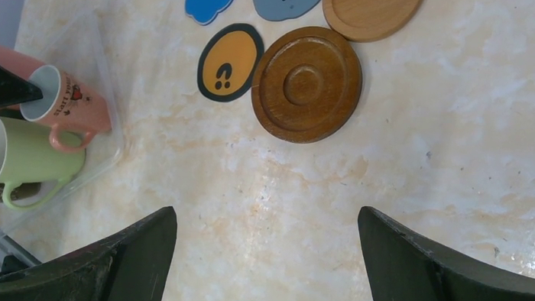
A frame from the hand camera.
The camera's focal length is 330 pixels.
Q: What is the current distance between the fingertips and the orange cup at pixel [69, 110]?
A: 35.0 centimetres
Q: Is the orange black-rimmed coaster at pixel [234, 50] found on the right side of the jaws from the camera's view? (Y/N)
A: N
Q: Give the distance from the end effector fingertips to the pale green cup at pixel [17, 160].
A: 38.7 centimetres
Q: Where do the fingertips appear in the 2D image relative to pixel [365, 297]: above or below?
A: above
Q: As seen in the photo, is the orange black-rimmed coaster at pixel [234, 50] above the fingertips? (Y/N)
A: Y
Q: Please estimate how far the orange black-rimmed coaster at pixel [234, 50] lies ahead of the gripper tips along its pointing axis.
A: 25.0 centimetres
